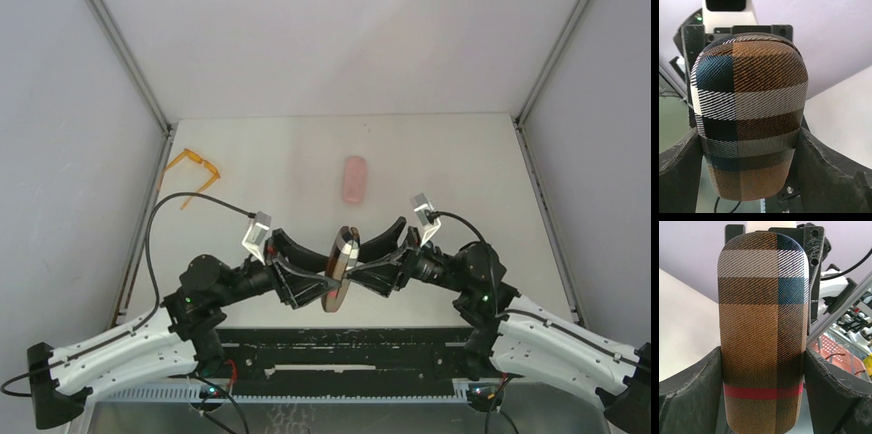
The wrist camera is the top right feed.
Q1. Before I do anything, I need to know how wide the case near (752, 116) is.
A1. 60 mm

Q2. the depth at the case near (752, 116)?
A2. 112 mm

